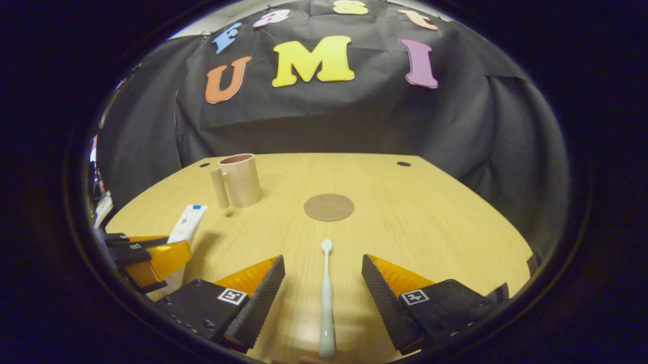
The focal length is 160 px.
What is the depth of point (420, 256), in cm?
17.7
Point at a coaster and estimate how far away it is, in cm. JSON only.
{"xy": [328, 207], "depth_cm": 30.3}
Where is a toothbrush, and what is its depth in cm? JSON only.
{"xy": [326, 298], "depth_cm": 13.1}
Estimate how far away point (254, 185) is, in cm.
31.6
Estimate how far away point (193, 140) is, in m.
0.732
